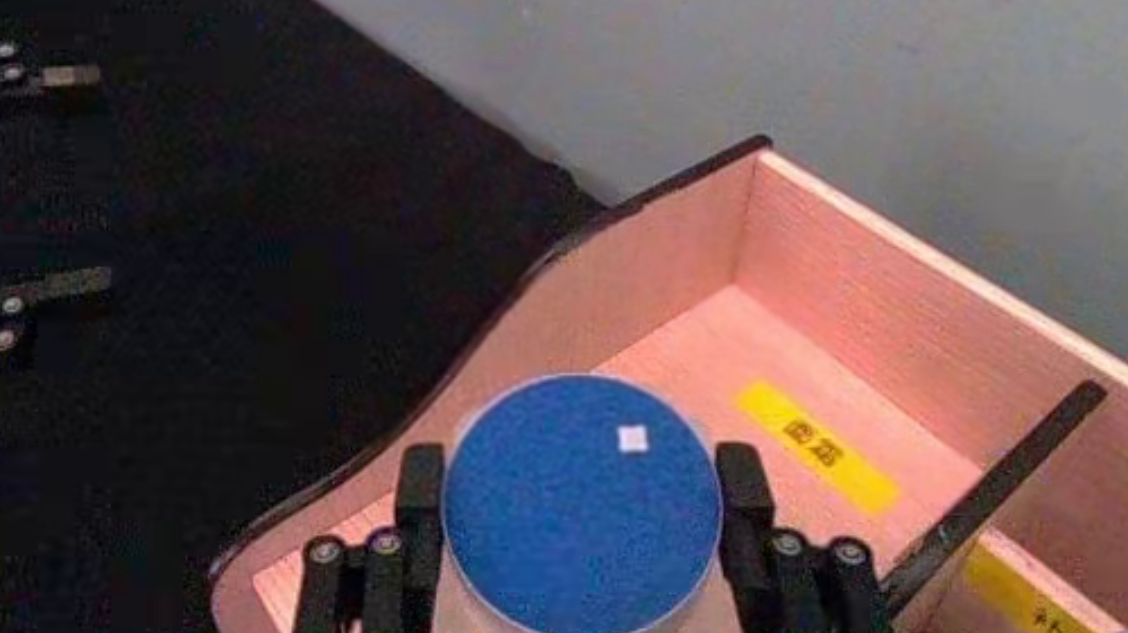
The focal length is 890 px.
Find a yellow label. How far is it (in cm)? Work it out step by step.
Pixel: (774, 410)
Opposite edges: (745, 389), (889, 505)
Span in pixels = sqrt((889 - 745)^2 + (505 - 389)^2) = 185 px
Real span: about 4.9 cm
Distance from the camera = focal length * real span / span in pixels = 890 * 4.9 / 185 = 23.6 cm
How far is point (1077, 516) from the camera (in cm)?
22.4
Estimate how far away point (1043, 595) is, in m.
0.17
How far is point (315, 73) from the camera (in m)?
0.57
